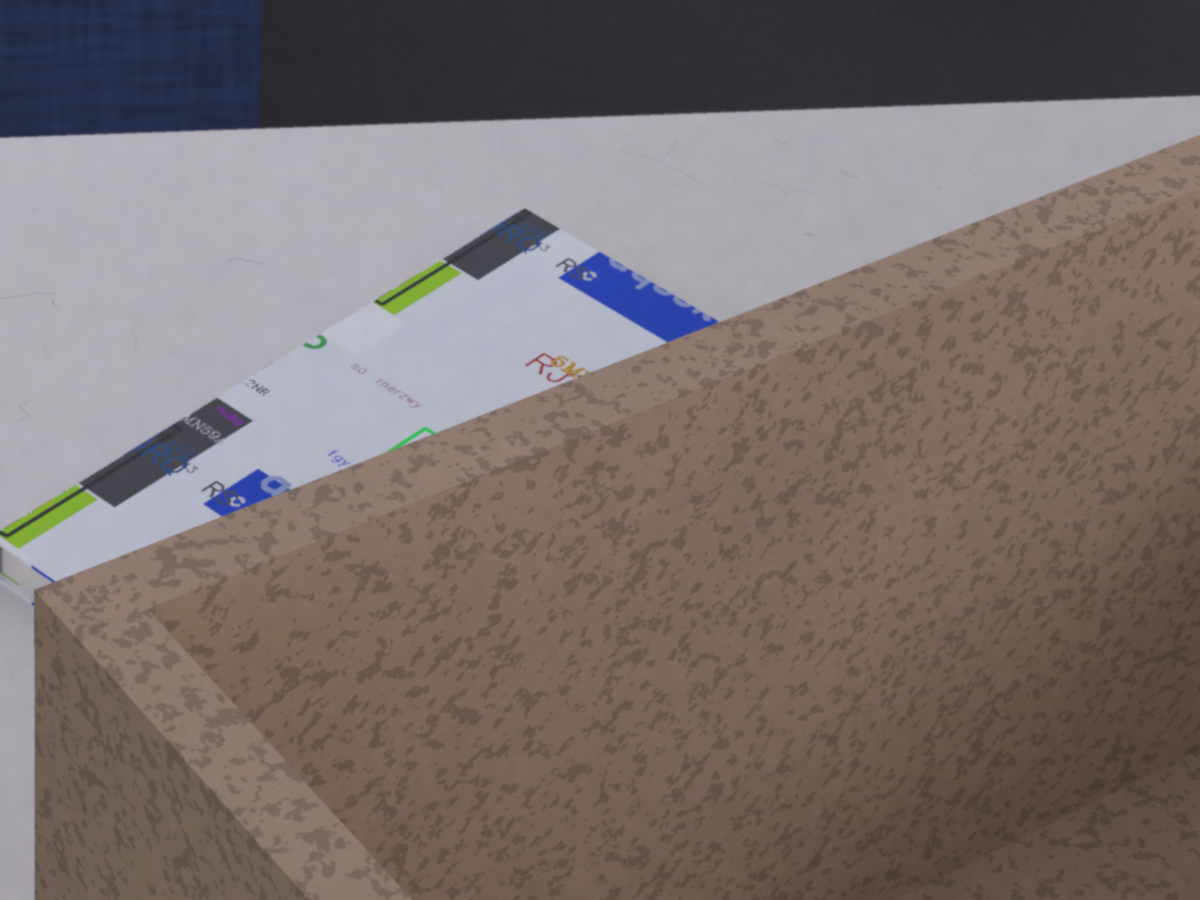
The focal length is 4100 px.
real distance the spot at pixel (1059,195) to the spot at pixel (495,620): 14 cm
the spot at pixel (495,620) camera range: 71 cm
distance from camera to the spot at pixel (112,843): 67 cm
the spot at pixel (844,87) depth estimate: 236 cm
